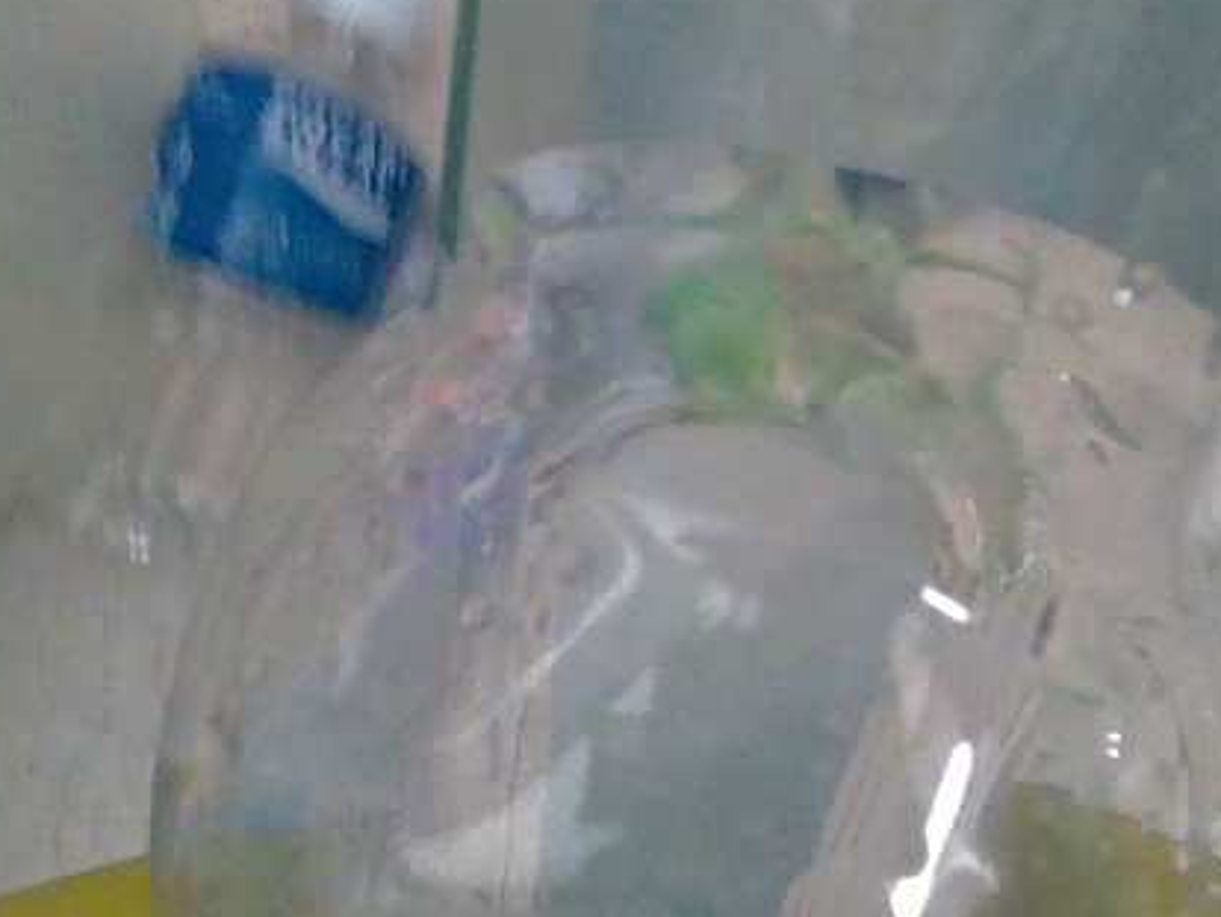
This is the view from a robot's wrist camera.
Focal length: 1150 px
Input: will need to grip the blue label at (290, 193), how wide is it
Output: 6.0 centimeters
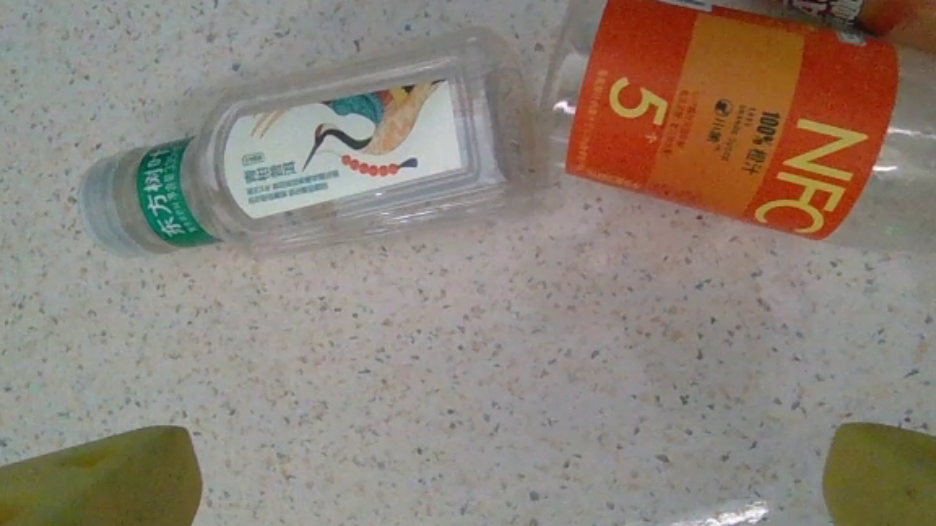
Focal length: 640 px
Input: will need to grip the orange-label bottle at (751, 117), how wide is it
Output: 5.2 centimeters
